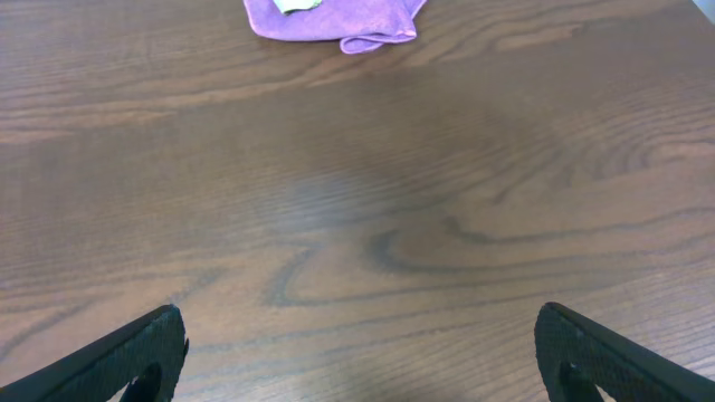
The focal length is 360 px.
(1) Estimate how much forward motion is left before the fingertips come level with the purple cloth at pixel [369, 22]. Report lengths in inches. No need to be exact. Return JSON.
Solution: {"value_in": 14}
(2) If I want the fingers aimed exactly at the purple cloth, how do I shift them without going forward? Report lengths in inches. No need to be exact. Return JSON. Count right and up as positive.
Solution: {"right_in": 1, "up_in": 3}
